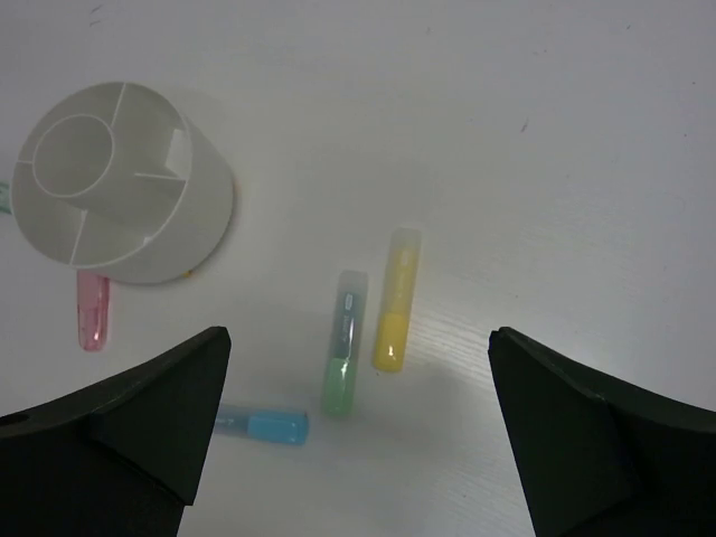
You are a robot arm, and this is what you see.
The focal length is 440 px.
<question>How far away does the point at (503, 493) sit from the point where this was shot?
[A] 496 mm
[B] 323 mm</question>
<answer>B</answer>
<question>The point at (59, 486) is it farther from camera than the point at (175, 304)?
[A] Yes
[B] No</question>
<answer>B</answer>
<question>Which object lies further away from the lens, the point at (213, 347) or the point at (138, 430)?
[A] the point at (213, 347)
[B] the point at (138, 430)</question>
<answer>A</answer>
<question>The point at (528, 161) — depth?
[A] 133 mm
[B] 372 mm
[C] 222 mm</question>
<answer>B</answer>
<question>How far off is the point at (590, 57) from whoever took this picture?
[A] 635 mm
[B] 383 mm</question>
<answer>B</answer>
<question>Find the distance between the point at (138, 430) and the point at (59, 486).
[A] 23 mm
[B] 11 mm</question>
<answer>A</answer>
